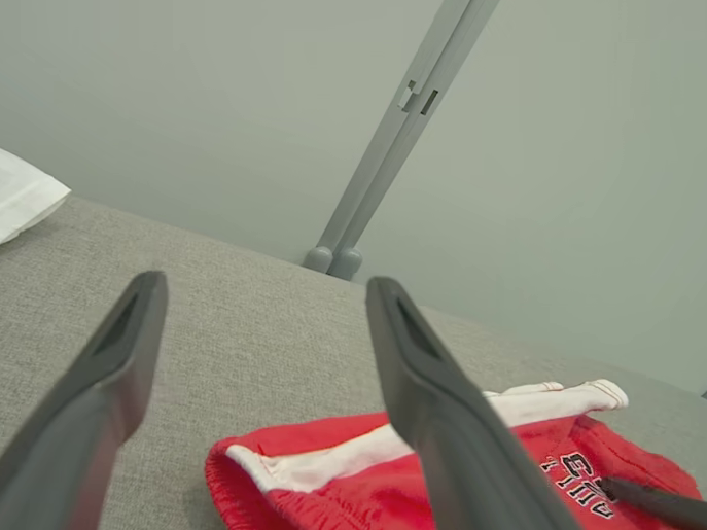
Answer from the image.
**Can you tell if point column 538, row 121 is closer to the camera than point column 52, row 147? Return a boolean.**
False

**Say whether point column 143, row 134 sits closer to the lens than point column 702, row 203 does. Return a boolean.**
True

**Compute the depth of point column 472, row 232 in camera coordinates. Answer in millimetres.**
806 millimeters.

